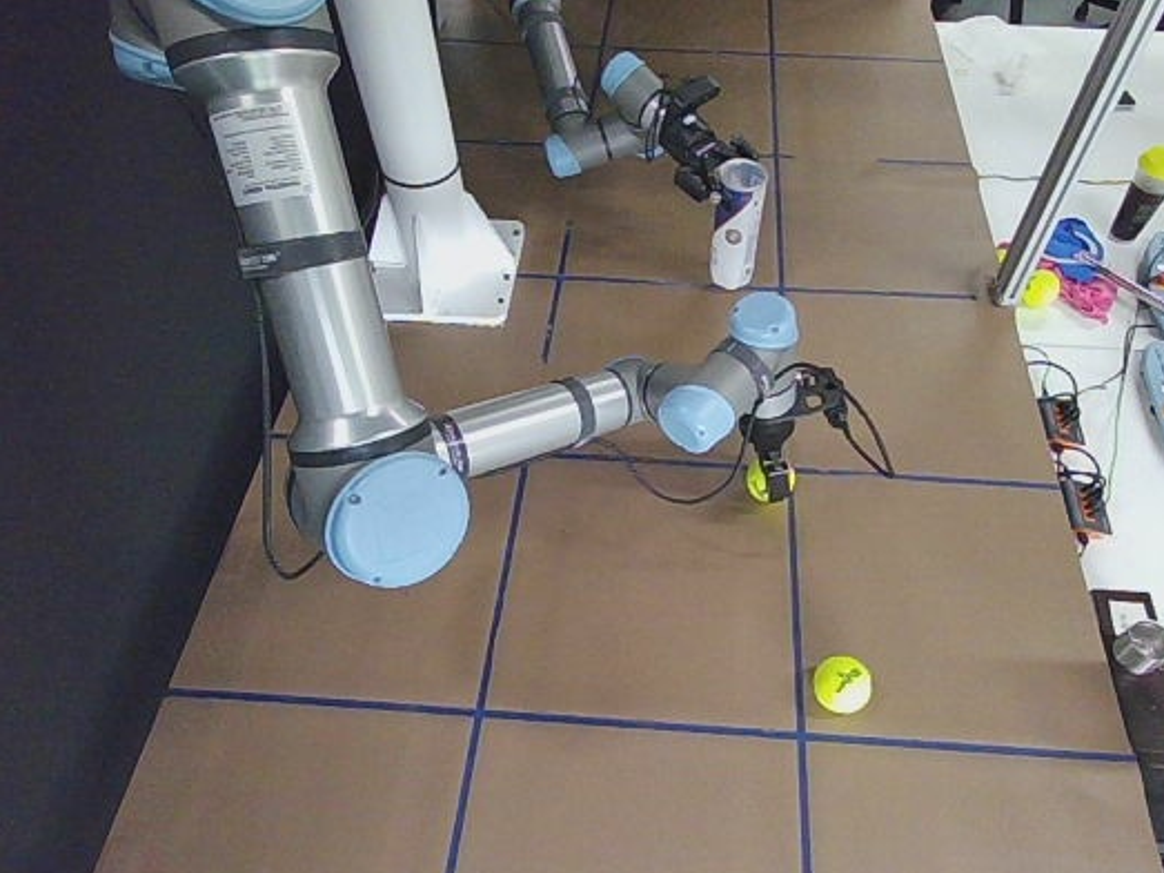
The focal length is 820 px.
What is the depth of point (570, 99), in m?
1.457
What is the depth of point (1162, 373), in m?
1.445
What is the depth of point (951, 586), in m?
1.122
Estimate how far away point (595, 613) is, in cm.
110.1
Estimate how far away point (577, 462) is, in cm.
124.2
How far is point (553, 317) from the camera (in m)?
1.422
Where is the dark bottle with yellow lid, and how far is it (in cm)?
(1158, 168), 156.3 cm
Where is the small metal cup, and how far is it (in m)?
(1140, 649), 1.079 m
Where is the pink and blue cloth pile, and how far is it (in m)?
(1076, 250), 1.642 m
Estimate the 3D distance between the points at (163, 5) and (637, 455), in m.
0.822
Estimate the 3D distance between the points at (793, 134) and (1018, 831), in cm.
139.0
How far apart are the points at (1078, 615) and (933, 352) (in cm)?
49.3
